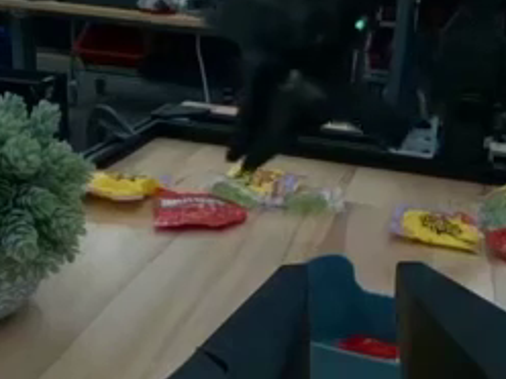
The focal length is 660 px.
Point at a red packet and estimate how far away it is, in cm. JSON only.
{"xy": [184, 208], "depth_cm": 59.2}
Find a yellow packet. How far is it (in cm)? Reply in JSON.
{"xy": [441, 229], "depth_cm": 58.9}
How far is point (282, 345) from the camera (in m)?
0.075
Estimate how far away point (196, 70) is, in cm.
317.9
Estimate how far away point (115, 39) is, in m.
3.713
